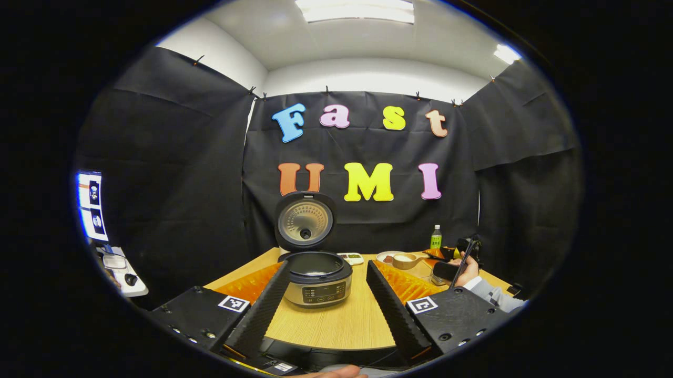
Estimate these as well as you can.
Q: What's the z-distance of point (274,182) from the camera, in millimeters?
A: Its depth is about 1147 millimeters.
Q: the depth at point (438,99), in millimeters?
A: Approximately 1110 millimeters.
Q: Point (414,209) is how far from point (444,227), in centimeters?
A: I get 31.2 centimeters.
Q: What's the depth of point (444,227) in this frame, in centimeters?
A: About 106.9 centimeters from the camera.
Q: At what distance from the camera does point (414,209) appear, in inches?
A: Depth: 44.2 inches.
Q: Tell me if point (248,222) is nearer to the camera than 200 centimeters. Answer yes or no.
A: Yes
